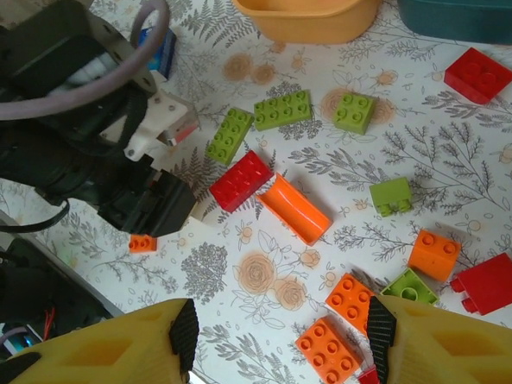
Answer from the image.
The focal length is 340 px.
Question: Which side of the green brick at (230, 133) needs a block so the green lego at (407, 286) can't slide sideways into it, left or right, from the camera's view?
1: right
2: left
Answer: 1

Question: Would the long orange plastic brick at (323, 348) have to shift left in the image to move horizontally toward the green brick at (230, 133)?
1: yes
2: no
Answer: 1

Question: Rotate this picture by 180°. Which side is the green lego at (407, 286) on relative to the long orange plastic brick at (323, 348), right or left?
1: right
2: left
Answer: 2

